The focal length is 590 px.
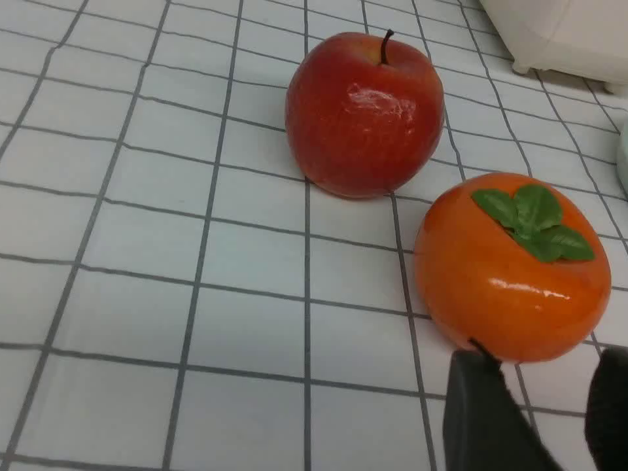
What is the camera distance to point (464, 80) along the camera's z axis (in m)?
0.433

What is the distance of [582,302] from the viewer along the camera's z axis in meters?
0.211

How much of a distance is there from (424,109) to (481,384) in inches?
7.05

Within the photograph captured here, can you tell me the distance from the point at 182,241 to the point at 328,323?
7.1cm

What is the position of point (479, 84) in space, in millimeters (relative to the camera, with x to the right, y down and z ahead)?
(121, -110, 434)

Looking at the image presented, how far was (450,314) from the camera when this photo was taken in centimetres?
21.9

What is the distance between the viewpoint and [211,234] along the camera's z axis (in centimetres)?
25.8

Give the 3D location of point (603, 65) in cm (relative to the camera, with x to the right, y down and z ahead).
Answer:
(21.5, -12.6, 44.2)

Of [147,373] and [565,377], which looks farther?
[565,377]

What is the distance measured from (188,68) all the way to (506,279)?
22.8 cm

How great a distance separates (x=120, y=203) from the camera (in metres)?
0.257

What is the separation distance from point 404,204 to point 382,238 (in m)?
0.033

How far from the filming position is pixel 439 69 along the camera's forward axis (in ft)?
1.425

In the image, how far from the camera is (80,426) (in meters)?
0.186

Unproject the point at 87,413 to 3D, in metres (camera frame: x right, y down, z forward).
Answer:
(-0.072, 0.057, 0.189)

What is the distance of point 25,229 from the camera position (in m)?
0.233

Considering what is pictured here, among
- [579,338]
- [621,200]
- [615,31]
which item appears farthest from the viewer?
[615,31]

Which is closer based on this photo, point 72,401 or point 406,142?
point 72,401

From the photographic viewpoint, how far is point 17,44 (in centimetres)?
31.6

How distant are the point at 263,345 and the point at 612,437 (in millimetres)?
141

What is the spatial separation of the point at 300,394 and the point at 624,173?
277 mm

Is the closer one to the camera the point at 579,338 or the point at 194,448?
the point at 194,448

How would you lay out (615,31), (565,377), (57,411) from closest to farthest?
(57,411) → (565,377) → (615,31)
